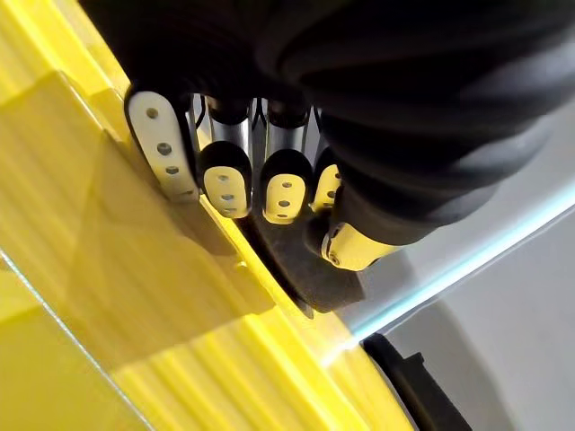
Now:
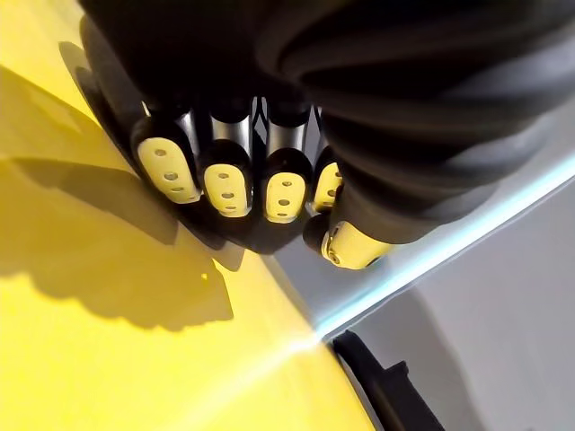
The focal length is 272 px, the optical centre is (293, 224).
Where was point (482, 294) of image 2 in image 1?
[511, 307]
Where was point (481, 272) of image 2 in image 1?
[508, 285]
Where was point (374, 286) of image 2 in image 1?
[402, 298]
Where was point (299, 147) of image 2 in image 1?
on the gripper
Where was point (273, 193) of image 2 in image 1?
on the gripper
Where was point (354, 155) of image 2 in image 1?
on the gripper
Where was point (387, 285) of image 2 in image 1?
[415, 297]
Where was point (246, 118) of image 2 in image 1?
on the gripper
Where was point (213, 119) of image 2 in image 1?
on the gripper
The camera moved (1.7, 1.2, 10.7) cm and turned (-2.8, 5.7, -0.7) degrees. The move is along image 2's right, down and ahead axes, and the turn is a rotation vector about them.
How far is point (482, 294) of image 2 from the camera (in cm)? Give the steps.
Match in image 1: (511, 307)
Lens distortion: small
Without the rotation = (511, 307) rotated by (2.8, -5.7, 0.7) degrees = (466, 290)
Disparity in x = 466 - 482 = -16 px
Pixels from centre = 466 - 293 = 173 px
Depth = (focal length * move right - pixels from centre * move ahead) / disparity = (272 * 1.7 - 173 * 10.7) / (-16) = (462.4 - 1851.1) / (-16) = -1388.7 / (-16) = 86.8 cm
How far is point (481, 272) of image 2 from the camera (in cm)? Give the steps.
Match in image 1: (508, 285)
Lens distortion: small
Without the rotation = (508, 285) rotated by (2.8, -5.7, 0.7) degrees = (465, 270)
Disparity in x = 465 - 481 = -16 px
Pixels from centre = 465 - 293 = 172 px
Depth = (focal length * move right - pixels from centre * move ahead) / disparity = (272 * 1.7 - 172 * 10.7) / (-16) = (462.4 - 1840.4) / (-16) = -1378 / (-16) = 86.1 cm
